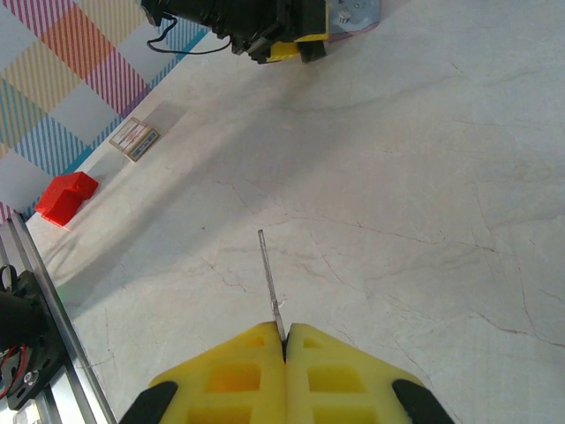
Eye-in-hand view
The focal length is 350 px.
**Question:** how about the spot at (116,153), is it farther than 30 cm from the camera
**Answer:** Yes

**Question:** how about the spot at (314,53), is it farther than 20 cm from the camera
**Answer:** Yes

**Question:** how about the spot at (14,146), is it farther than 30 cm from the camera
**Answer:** Yes

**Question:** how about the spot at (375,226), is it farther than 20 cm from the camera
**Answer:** Yes

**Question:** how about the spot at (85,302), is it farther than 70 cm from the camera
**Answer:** No

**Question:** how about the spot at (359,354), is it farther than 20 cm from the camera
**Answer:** No

